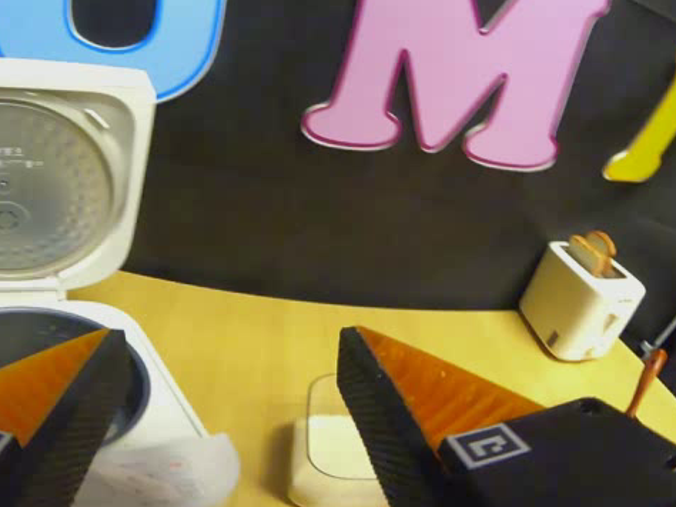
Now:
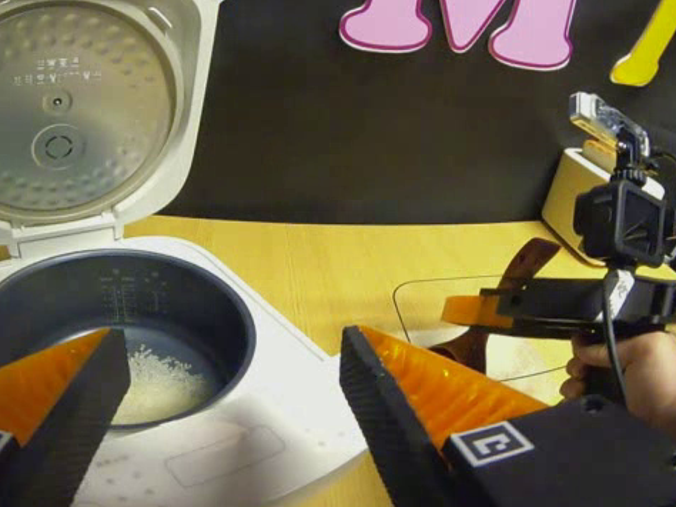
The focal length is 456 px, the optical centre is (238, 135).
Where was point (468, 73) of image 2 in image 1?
[441, 171]
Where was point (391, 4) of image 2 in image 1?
[358, 102]
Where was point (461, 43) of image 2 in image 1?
[432, 143]
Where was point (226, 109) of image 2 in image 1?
[190, 187]
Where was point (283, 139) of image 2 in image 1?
[245, 219]
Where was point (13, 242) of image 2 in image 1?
out of view
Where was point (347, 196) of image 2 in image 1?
[309, 278]
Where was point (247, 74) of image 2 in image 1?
[211, 157]
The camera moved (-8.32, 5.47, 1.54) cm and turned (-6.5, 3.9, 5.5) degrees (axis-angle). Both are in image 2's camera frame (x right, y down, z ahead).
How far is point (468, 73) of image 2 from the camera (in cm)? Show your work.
Match in image 1: (441, 171)
Lens distortion: too large to triangulate
Estimated depth ≈ 54.7 cm
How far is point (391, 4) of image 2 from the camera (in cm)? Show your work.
Match in image 1: (358, 102)
Lens distortion: too large to triangulate
Estimated depth ≈ 49.1 cm
